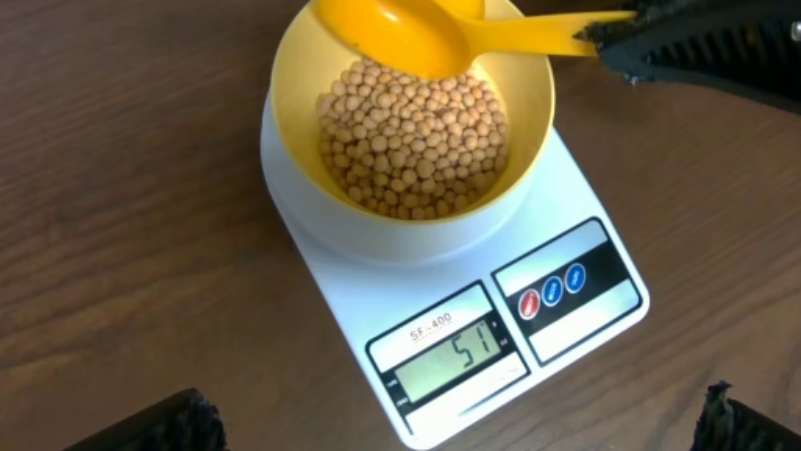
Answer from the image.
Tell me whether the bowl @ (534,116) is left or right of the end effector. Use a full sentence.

The lateral correction needed for the bowl @ (534,116) is to the right.

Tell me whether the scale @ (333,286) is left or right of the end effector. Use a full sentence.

The lateral correction needed for the scale @ (333,286) is to the left.

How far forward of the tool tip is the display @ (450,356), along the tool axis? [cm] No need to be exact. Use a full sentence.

Looking down the gripper's axis, the fingertips are behind the display @ (450,356) by 13 centimeters.

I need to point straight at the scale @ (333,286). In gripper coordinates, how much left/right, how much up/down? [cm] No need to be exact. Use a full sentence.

To center the scale @ (333,286) on the tool axis, the gripper moves 6 centimeters to the left and 5 centimeters down.

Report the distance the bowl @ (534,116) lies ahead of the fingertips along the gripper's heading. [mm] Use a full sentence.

Looking down the gripper's axis, the fingertips are behind the bowl @ (534,116) by 162 millimeters.

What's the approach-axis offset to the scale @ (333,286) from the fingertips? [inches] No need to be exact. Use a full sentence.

The forward offset of the scale @ (333,286) from the gripper's fingertips along the approach axis is 6 inches.

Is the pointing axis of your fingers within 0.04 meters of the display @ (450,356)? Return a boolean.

false

